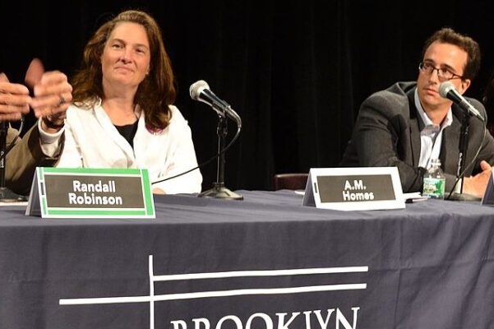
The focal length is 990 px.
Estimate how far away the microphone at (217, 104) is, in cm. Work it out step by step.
Opposite edges: (188, 88), (241, 121)
Real span across the view ≈ 14.8 cm
Apparent span = √((241 - 188)² + (121 - 88)²) = 62 px
Depth = focal length × real span / apparent span = 990 × 14.8 / 62 = 236.3 cm
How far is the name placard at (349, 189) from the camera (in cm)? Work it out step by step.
Opposite edges: (305, 191), (402, 189)
Real span across the view ≈ 20.7 cm
Apparent span = √((402 - 305)² + (191 - 189)²) = 97 px
Depth = focal length × real span / apparent span = 990 × 20.7 / 97 = 211.3 cm
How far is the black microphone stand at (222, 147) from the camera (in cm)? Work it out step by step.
Opposite edges: (224, 115), (206, 198)
Real span across the view ≈ 20.2 cm
Apparent span = √((224 - 206)² + (198 - 115)²) = 85 px
Depth = focal length × real span / apparent span = 990 × 20.2 / 85 = 235.3 cm
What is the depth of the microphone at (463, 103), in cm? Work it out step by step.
Opposite edges: (443, 82), (483, 121)
Real span across the view ≈ 14.7 cm
Apparent span = √((483 - 443)² + (121 - 82)²) = 56 px
Depth = focal length × real span / apparent span = 990 × 14.7 / 56 = 259.9 cm
